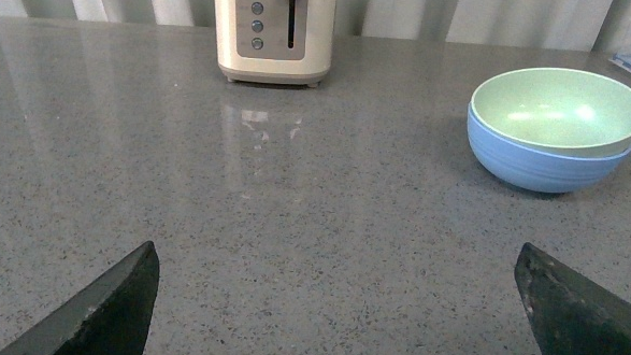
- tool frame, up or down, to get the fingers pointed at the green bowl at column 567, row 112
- down
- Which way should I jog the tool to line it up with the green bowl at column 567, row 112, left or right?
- right
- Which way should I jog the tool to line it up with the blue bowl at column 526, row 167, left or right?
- right
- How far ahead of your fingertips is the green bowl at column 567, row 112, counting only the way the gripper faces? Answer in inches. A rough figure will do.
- 13 in
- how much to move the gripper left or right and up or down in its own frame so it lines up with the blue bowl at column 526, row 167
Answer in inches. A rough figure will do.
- right 7 in and down 4 in
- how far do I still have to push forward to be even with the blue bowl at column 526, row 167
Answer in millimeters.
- 232 mm
